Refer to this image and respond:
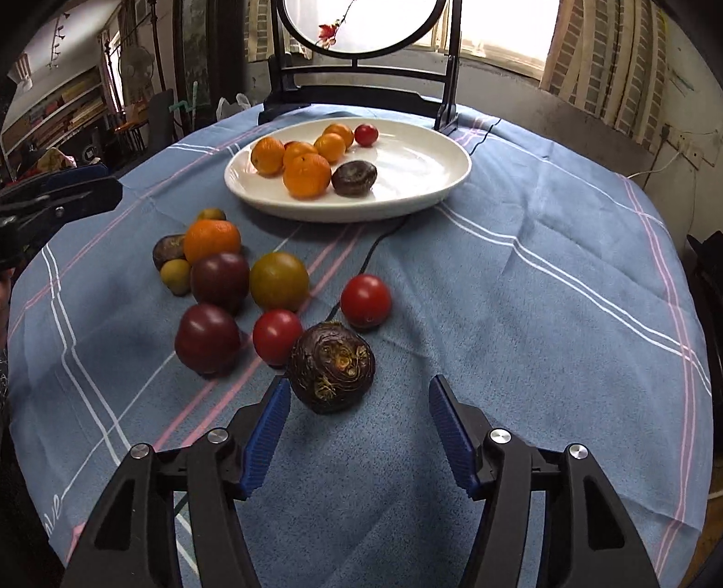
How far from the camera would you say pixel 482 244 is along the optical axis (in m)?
0.219

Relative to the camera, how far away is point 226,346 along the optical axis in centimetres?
13.5

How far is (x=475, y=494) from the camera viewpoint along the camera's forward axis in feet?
0.189

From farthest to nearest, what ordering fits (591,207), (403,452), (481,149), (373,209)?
(481,149) → (591,207) → (373,209) → (403,452)

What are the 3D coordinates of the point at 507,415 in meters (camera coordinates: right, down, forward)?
(0.079, 0.065, 0.129)

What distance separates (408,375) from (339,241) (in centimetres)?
11.8

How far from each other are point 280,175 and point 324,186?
7.8cm

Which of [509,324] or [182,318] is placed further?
[509,324]

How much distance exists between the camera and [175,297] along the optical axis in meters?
0.183

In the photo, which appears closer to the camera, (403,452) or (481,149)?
(403,452)

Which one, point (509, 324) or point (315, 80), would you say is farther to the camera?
point (315, 80)

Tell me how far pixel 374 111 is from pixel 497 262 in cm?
42.9

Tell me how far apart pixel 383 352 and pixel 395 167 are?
22.1cm

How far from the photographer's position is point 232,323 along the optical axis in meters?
0.144

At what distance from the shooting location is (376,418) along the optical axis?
0.431ft

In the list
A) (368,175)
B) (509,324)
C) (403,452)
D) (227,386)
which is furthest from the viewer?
(368,175)

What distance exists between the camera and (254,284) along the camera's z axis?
0.526ft

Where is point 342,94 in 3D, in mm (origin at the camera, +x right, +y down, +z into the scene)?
(-35, -367, 428)

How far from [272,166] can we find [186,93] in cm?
179.7

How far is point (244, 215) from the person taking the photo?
0.810 feet

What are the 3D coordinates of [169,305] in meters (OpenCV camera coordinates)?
(-0.143, 0.007, 0.177)

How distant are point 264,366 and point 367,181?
174 millimetres

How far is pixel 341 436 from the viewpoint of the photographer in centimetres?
12.5
